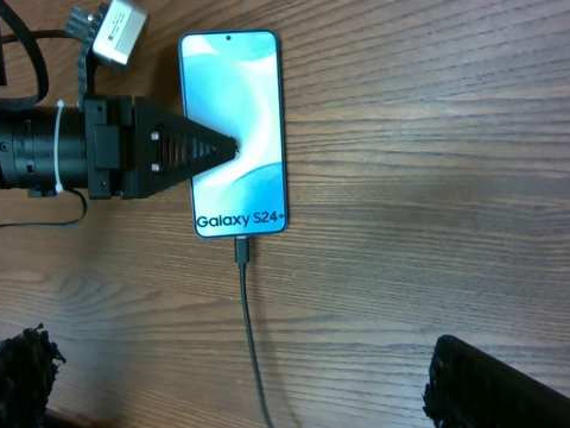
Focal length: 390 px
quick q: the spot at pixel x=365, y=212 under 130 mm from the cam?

No.

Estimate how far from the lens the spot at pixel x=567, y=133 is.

248 mm.

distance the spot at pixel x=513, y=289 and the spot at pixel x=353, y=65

188 mm.

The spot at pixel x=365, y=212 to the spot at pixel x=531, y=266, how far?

111 mm.

